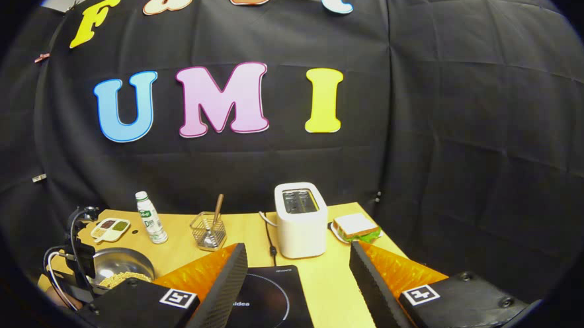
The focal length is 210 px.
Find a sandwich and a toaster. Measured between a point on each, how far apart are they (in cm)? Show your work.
Sandwich: pixel (356, 227), depth: about 57.0 cm
Toaster: pixel (300, 219), depth: about 47.8 cm
Offset across the image: about 18.3 cm
Depth offset = 57.0 - 47.8 = 9.2 cm
Straight-line distance = sqrt(offset across the image^2 + depth offset^2) = sqrt(18.3^2 + 9.2^2) = 20.5 cm
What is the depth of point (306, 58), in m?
0.886
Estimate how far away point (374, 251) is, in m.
0.118
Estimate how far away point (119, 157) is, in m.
0.721
